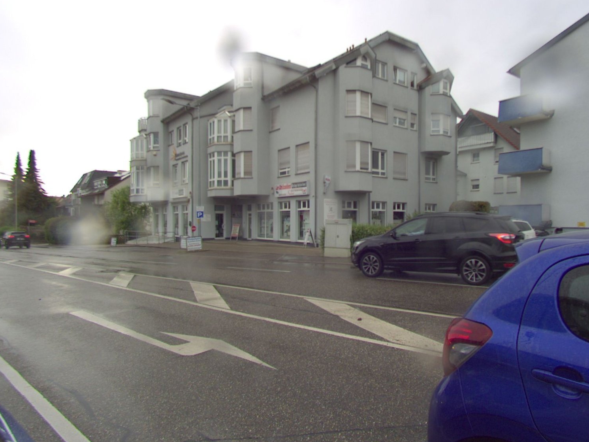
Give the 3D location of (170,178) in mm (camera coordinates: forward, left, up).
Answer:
(32952, 10144, 3373)

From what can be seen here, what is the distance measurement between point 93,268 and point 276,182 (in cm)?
1273

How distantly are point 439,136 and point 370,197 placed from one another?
7.18 metres

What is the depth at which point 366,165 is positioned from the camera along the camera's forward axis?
22488 millimetres

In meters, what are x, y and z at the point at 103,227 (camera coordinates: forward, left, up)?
(49.11, 23.14, -0.82)

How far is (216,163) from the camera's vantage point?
2754cm

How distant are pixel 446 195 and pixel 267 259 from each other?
57.4 feet

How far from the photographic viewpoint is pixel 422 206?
89.3 feet

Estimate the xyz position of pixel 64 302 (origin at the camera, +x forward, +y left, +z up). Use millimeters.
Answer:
(8182, 4625, -1590)

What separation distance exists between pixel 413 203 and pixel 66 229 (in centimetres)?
3366

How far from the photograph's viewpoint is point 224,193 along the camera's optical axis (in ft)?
89.8

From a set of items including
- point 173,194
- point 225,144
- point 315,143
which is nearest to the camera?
point 315,143

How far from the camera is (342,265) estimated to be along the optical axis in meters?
14.2

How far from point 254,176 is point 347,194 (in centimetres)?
635

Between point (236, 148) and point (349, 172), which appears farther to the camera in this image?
point (236, 148)

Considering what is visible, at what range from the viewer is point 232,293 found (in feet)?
98.3

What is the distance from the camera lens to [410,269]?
384 inches

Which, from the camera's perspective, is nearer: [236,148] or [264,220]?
[236,148]

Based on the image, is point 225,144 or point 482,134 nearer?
point 225,144

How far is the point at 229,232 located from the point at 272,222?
4.98 meters

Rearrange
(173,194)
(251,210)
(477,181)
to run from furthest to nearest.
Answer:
1. (477,181)
2. (173,194)
3. (251,210)

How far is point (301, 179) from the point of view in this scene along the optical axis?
23.2 m

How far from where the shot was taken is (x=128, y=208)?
4066cm
